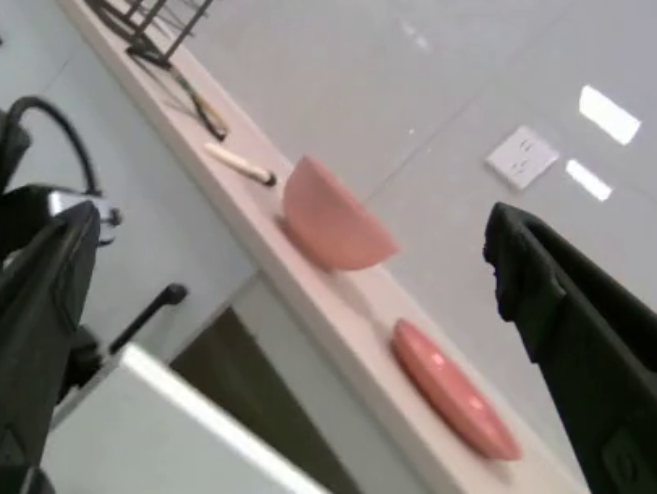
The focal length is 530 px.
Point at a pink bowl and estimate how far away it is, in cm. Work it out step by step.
Location: (335, 219)
Opposite edges: (286, 182), (371, 267)
Apparent size = √((371 − 286)² + (267 − 182)²) = 120 px
True size ≈ 12.5 cm
Depth = focal length × true size ÷ apparent size = 530 × 12.5 ÷ 120 = 55.2 cm
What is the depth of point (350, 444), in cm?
40.2
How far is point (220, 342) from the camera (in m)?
0.479
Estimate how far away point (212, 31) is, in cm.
135.3
